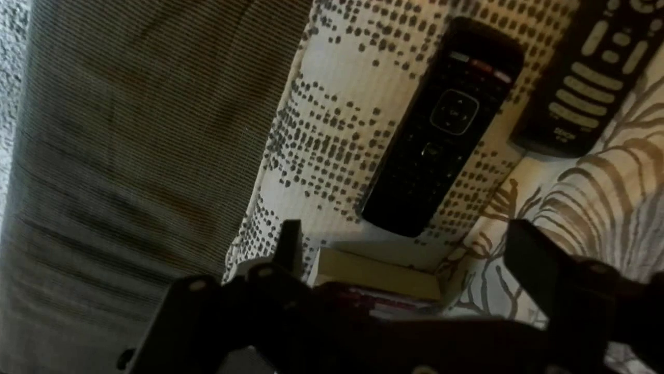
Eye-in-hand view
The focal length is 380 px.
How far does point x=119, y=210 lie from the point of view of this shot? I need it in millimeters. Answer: 520mm
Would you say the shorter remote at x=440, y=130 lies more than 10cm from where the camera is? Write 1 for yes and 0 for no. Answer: 1
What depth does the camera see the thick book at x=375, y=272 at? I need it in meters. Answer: 0.313m
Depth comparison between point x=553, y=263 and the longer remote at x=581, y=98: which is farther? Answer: the longer remote at x=581, y=98
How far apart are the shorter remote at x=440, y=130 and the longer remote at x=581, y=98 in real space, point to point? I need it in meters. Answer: 0.088m
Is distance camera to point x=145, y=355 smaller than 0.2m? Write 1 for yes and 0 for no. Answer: 1
